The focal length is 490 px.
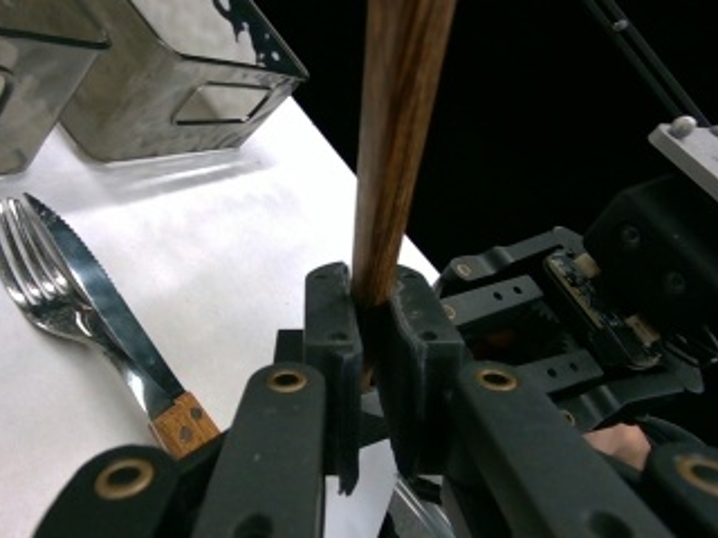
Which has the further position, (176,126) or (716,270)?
(176,126)

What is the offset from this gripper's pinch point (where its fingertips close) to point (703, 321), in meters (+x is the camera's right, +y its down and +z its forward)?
(0.102, 0.008, 0.039)

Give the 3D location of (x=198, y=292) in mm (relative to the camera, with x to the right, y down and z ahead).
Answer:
(-84, 12, 250)

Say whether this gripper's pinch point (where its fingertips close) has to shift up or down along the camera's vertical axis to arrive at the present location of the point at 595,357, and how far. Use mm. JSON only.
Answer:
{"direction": "down", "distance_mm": 21}

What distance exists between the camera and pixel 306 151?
46.3 cm

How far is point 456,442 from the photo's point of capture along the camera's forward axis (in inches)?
2.94

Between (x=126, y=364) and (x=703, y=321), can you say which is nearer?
(x=703, y=321)

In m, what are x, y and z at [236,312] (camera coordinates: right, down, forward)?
(-0.067, 0.024, 0.263)

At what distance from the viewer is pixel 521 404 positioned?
6.5cm

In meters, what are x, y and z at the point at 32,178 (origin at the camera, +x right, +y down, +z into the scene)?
(-0.149, -0.042, 0.210)

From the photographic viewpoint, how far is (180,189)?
287 mm

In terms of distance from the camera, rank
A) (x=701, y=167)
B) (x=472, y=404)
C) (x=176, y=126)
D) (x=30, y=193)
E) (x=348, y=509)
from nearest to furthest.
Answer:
1. (x=472, y=404)
2. (x=701, y=167)
3. (x=30, y=193)
4. (x=348, y=509)
5. (x=176, y=126)

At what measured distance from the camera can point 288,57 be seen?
1.123 feet

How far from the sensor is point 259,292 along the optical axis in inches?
11.37

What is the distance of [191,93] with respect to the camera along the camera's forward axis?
0.810ft

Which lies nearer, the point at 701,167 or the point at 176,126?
the point at 701,167

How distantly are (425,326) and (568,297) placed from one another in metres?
0.11

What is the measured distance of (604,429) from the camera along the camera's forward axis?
0.15 m

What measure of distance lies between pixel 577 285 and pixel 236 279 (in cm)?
18.0

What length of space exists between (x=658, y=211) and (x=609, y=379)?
0.06m

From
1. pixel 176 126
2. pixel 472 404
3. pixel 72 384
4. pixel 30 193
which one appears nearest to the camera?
pixel 472 404

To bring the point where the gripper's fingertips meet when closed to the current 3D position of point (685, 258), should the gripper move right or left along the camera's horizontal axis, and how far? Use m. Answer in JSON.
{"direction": "right", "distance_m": 0.095}

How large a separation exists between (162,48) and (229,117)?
0.10 metres

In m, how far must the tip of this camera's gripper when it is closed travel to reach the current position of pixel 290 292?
0.20

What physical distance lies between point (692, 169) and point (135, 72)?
0.706 feet

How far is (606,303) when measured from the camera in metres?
0.17

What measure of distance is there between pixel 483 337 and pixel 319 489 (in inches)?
5.42
